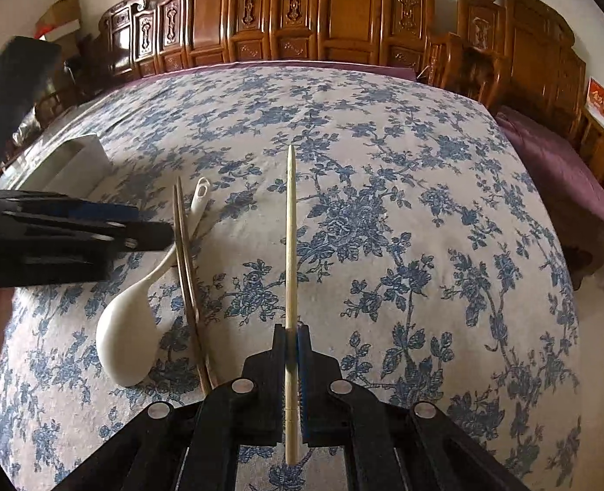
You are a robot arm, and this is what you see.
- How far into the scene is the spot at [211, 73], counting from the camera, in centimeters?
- 54.0 cm.
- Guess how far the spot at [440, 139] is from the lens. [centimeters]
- 29.5 cm.
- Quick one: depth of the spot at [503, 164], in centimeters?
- 27.2 cm.
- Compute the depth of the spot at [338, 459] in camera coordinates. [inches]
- 4.1 in.
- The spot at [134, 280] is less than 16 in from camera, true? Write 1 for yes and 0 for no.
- 1
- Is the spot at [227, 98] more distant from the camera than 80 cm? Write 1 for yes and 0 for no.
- 0
